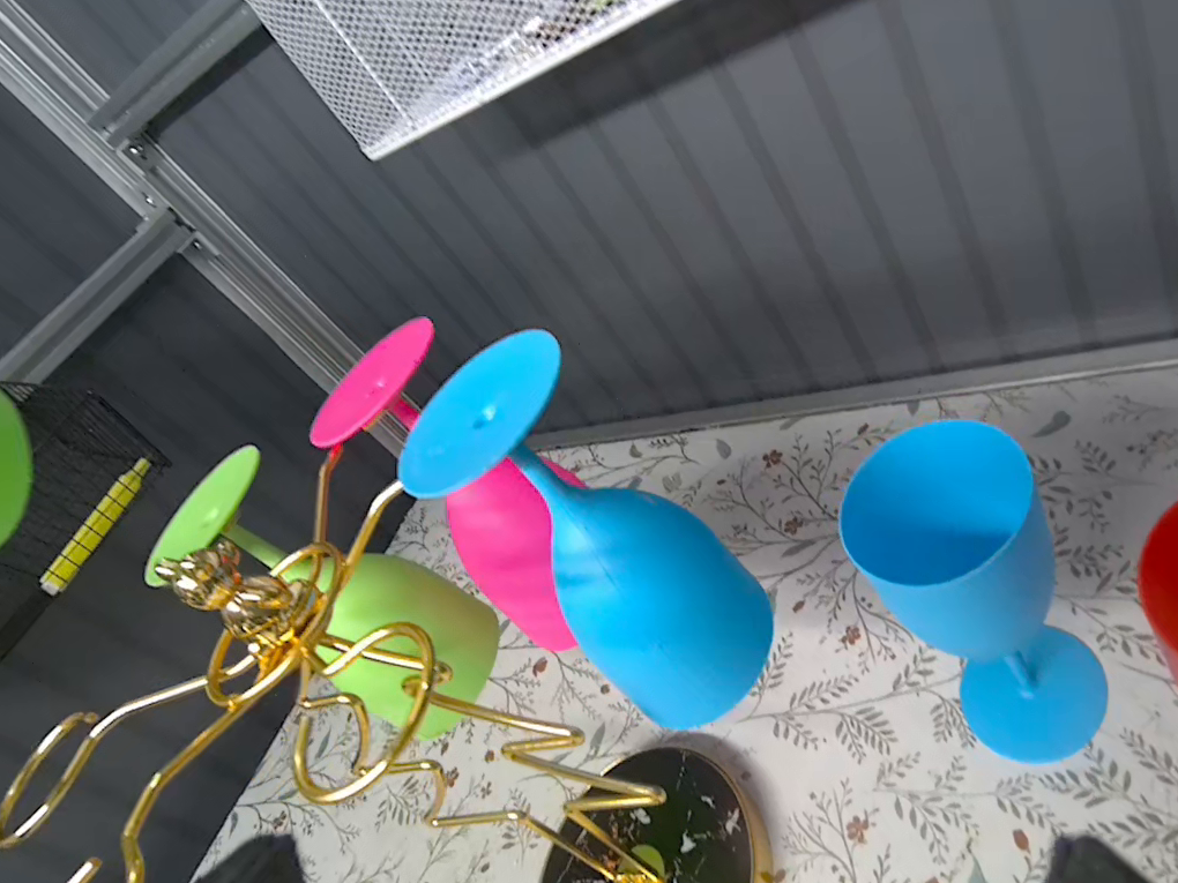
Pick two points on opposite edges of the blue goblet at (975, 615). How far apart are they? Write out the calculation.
Physical size ≈ 18.4 cm
Endpoints: (910, 431), (1028, 762)
Size in pixels = sqrt((1028 - 910)^2 + (762 - 431)^2) = 351 px
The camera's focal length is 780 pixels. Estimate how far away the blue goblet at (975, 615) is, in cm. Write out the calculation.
Depth = focal length * physical size / size in pixels = 780 * 18.4 / 351 = 40.9 cm
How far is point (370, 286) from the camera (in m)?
0.83
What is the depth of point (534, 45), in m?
0.41
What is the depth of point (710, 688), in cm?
34.4
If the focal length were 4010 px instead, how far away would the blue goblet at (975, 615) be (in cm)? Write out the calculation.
Depth = focal length * physical size / size in pixels = 4010 * 18.4 / 351 = 210.2 cm
